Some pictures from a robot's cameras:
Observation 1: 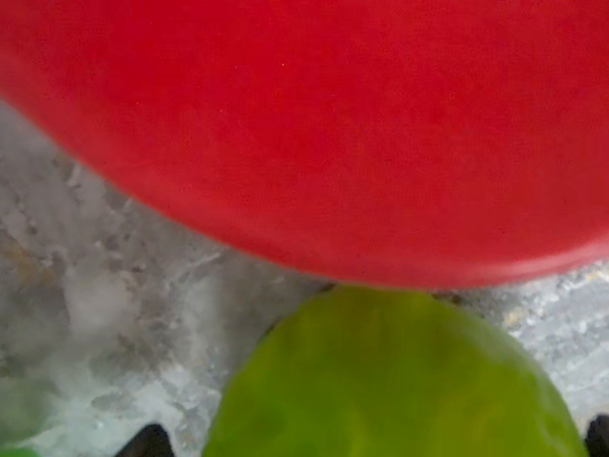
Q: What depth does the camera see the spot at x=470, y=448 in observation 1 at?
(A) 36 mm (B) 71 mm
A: B
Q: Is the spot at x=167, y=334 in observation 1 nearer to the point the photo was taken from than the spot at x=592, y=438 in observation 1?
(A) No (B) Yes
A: A
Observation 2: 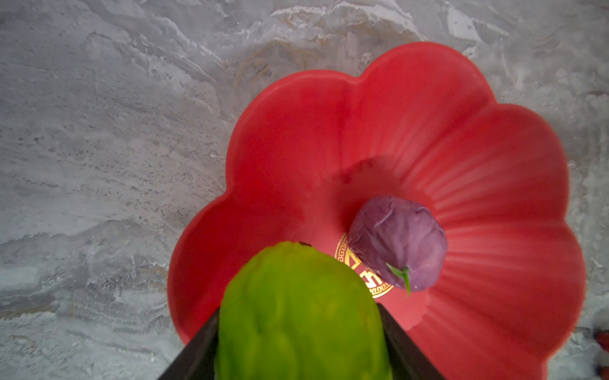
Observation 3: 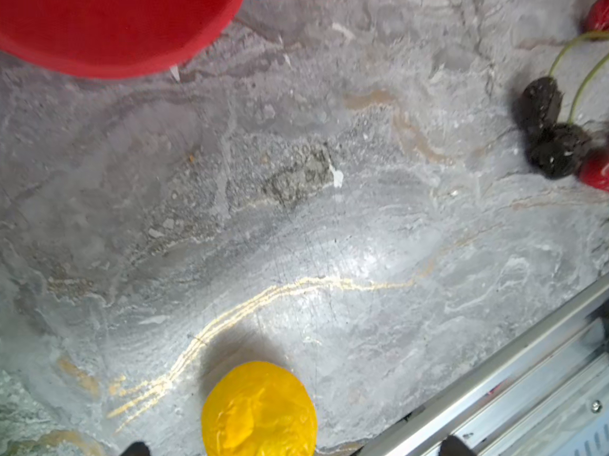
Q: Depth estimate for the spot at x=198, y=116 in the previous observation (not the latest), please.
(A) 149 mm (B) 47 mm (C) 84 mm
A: A
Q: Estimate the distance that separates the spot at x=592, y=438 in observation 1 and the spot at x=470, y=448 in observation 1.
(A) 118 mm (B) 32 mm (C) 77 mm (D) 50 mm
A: B
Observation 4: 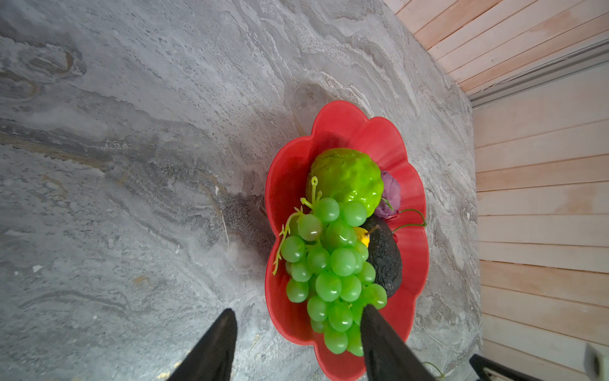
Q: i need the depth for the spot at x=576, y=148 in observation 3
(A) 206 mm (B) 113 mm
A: A
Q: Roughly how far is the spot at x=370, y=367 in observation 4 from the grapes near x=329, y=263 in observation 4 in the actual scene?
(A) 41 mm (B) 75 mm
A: B
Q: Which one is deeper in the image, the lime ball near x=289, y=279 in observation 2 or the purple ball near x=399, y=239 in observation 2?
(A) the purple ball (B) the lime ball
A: A
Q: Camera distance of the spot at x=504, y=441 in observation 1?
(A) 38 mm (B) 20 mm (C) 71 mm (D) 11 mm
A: C
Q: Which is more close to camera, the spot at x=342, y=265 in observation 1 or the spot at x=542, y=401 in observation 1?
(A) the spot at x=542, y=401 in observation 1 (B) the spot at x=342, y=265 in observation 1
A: B
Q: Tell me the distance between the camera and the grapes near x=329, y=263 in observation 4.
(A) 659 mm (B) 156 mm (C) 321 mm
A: B
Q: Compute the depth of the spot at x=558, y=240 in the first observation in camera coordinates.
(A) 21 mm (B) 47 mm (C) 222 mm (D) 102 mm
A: B
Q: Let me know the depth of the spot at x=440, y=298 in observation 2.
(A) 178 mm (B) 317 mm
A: A
